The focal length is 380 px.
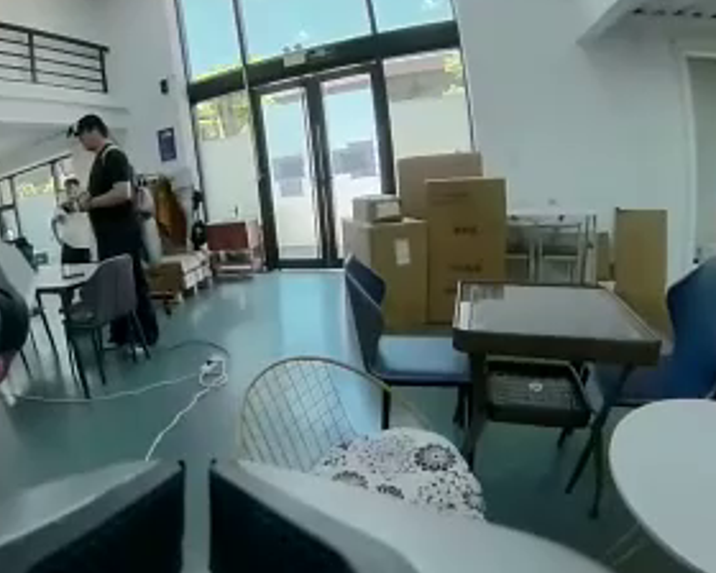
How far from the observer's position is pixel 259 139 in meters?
4.57

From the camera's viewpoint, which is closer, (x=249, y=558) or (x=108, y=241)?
(x=249, y=558)

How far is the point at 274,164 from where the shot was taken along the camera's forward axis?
467.9 centimetres

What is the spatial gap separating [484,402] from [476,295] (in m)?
0.41

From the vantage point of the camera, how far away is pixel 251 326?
330.8 centimetres

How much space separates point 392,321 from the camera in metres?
3.38

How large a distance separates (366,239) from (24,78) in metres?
4.37

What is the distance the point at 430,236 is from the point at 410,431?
8.012 ft

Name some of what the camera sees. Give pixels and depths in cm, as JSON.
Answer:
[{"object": "black-and-white patterned cushion", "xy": [405, 466], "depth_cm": 84.0}]

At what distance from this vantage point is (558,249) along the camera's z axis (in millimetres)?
3706

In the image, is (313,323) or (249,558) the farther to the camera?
(313,323)

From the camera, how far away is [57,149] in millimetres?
3694

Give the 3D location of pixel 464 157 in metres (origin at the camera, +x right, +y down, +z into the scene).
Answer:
(0.950, -1.089, 3.416)

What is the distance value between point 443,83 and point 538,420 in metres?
3.78

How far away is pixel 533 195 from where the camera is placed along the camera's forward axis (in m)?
3.86

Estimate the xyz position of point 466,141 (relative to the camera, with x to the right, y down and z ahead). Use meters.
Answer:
(1.214, -1.508, 4.203)

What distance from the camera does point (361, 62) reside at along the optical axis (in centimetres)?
413.8

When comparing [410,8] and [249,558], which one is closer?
[249,558]
